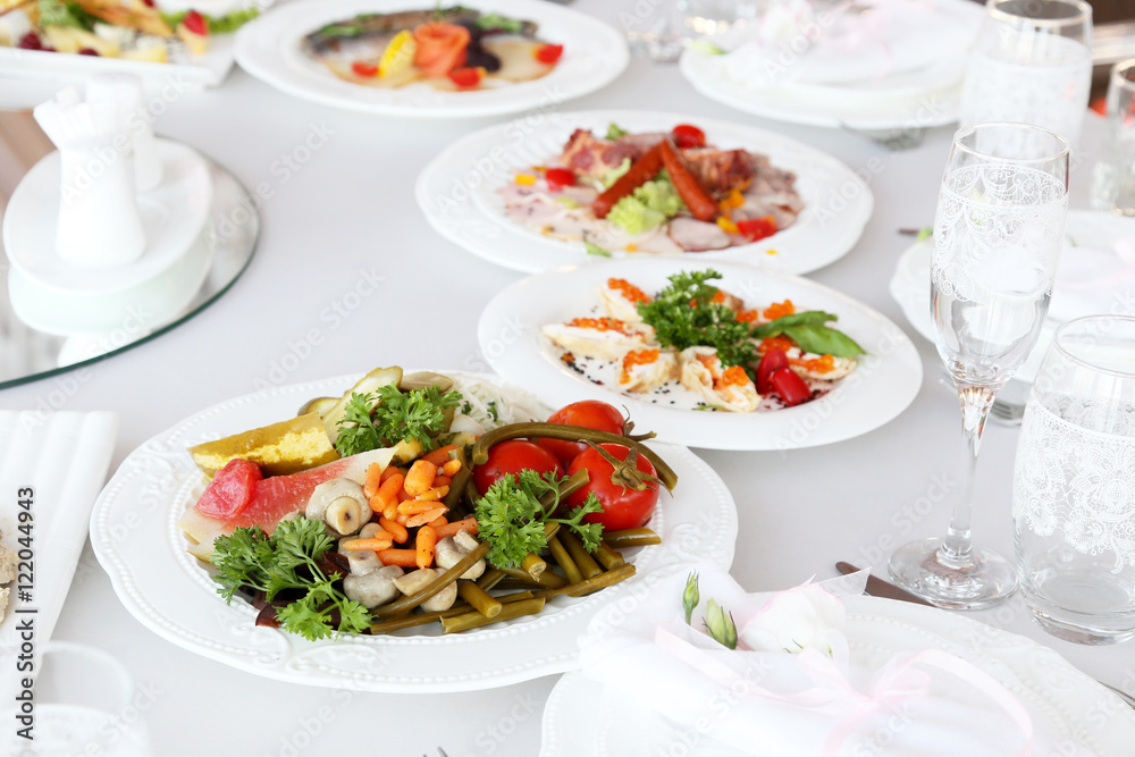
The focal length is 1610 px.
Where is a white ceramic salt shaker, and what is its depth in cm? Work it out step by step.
Position in the image: (93, 183)
Endpoints: (70, 87), (109, 267)
Size in the image = sqrt((109 - 70)**2 + (267 - 87)**2) = 184 px
Real size ~ 10.5 cm
Distance = focal length * real size / size in the image = 1610 * 10.5 / 184 = 91.9 cm
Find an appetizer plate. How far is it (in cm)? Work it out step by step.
Position in the image: (381, 657)
Endpoints: (95, 553), (726, 566)
Size in the image = sqrt((726 - 95)**2 + (566 - 553)**2) = 631 px
Real size ~ 26.8 cm
Distance = focal length * real size / size in the image = 1610 * 26.8 / 631 = 68.4 cm
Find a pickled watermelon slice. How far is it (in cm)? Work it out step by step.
Position in the image: (262, 497)
Endpoints: (178, 524), (394, 450)
Size in the image = sqrt((394 - 178)**2 + (524 - 450)**2) = 228 px
Real size ~ 10.1 cm
Distance = focal length * real size / size in the image = 1610 * 10.1 / 228 = 71.3 cm
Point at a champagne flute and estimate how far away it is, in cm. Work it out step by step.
Position in the image: (985, 320)
Endpoints: (948, 606), (1012, 126)
Size in the image = sqrt((1012 - 948)**2 + (606 - 126)**2) = 484 px
Real size ~ 20.5 cm
Distance = focal length * real size / size in the image = 1610 * 20.5 / 484 = 68.2 cm
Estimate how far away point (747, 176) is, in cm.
113.6
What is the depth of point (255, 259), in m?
1.027
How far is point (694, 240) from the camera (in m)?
1.045
